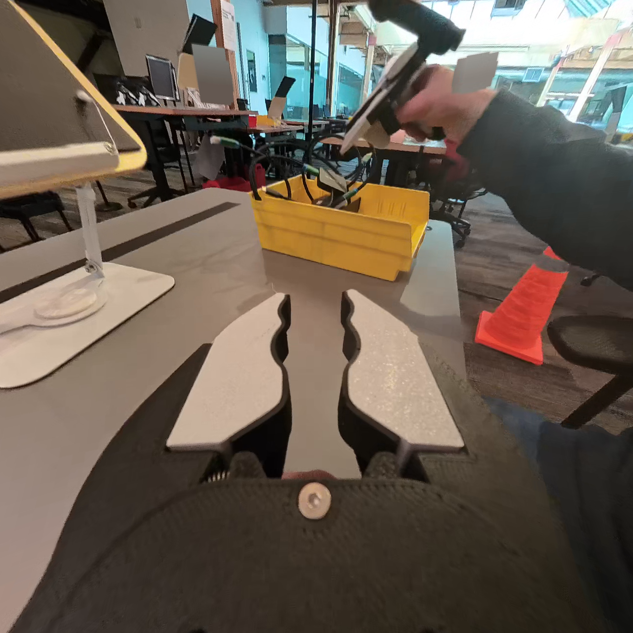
the bin @ (335, 239) distance from lens: 437 mm.
depth reading for the chair @ (599, 342): 247 mm.
measured distance the bin @ (335, 239) to the chair @ (599, 342): 335 mm.
the orange cone @ (517, 318) rearward offset from the grey table @ (171, 359): 968 mm.
camera depth of point (298, 520): 47 mm.
depth of point (580, 434): 267 mm.
